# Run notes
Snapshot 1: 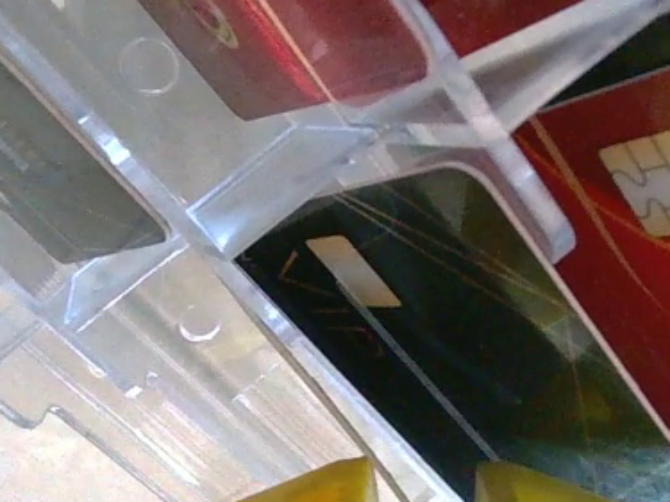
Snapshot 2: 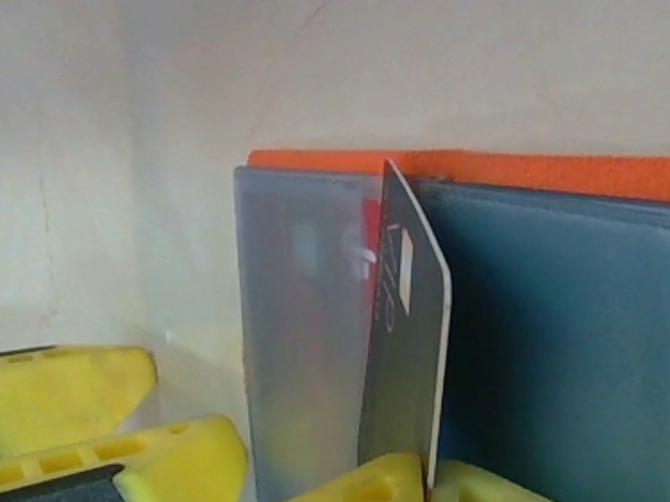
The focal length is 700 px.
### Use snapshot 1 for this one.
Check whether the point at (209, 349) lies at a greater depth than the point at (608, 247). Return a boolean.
true

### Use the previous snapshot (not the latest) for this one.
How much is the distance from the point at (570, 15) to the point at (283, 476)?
13.4 cm

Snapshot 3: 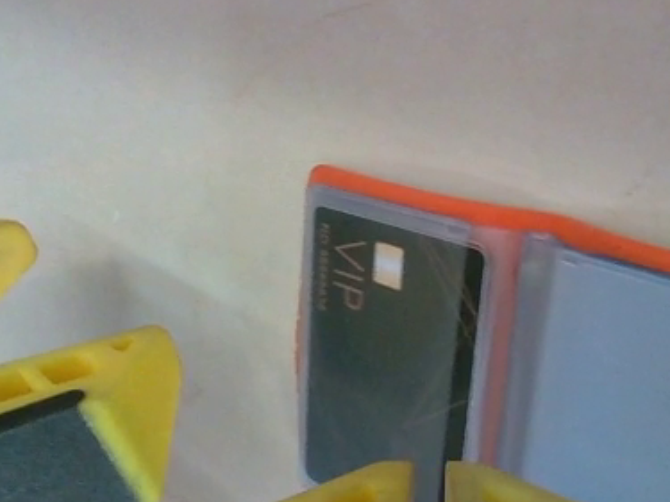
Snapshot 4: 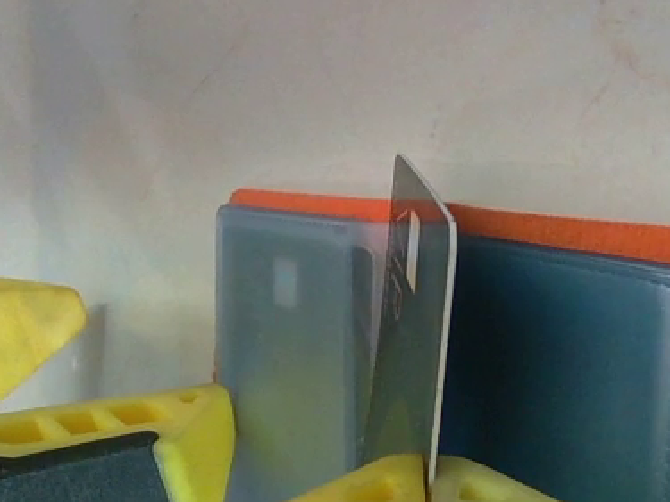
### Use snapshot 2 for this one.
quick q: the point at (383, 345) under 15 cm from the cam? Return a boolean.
true

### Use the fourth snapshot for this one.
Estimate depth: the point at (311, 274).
14.9 cm

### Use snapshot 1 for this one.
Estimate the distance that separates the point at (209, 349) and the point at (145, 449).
2.6 cm

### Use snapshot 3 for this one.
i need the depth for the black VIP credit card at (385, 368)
18.7 cm

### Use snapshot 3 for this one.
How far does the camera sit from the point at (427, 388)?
17.8 cm

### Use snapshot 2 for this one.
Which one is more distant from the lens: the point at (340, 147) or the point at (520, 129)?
the point at (340, 147)

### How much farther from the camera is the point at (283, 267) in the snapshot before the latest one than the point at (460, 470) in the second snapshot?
13.4 cm

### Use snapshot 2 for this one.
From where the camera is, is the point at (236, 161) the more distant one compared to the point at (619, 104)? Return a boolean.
true

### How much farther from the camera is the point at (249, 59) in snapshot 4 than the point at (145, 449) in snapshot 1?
2.5 cm

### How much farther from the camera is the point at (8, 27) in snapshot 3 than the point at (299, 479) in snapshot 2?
13.3 cm

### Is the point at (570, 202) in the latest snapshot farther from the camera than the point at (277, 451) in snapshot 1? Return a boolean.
false

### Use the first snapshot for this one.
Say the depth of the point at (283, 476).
16.4 cm

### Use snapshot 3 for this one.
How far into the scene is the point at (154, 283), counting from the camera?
26.8 cm

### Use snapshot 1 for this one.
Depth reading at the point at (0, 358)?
14.5 cm

